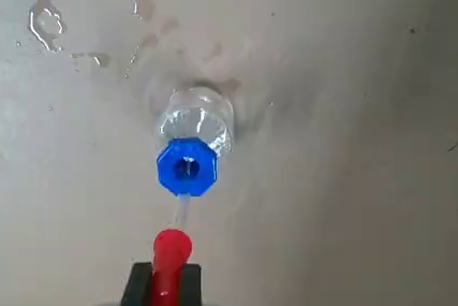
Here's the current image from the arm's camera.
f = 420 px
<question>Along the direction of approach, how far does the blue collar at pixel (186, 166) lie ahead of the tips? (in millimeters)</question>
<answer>96 millimeters</answer>
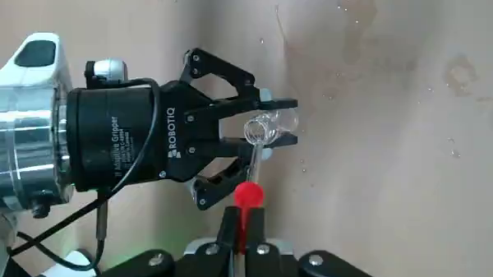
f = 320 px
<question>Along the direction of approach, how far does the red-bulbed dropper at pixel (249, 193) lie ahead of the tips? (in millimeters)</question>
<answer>14 millimeters</answer>
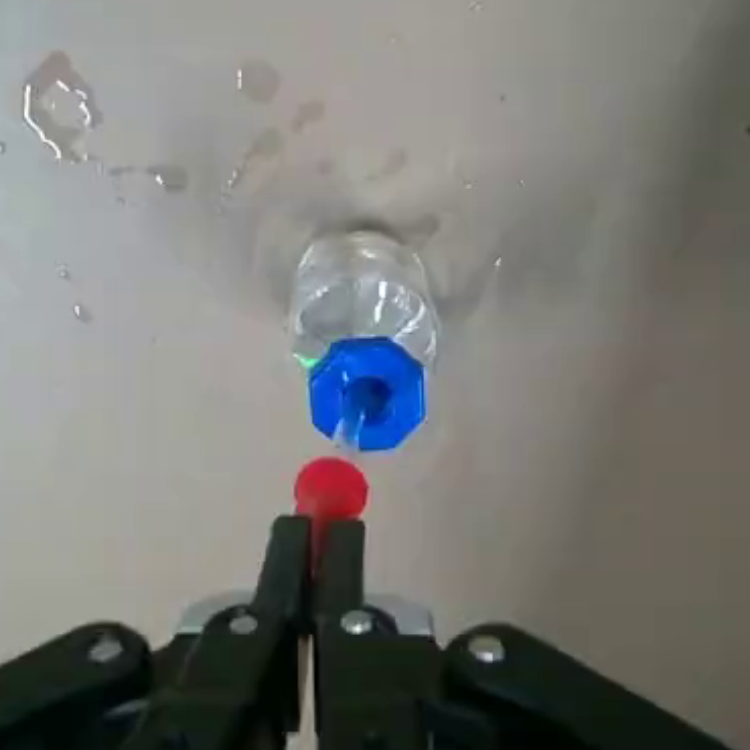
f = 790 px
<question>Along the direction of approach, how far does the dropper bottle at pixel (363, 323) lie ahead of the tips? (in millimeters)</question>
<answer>118 millimeters</answer>
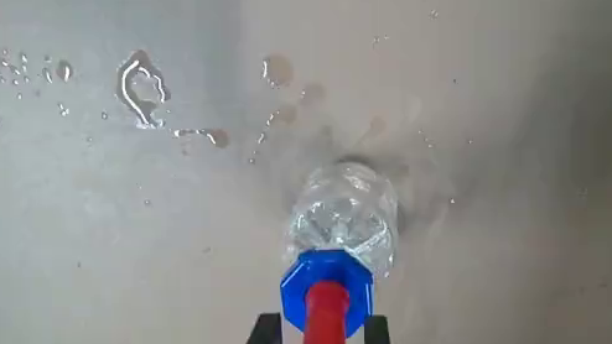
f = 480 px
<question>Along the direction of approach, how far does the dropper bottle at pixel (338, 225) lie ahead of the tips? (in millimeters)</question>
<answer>70 millimeters</answer>
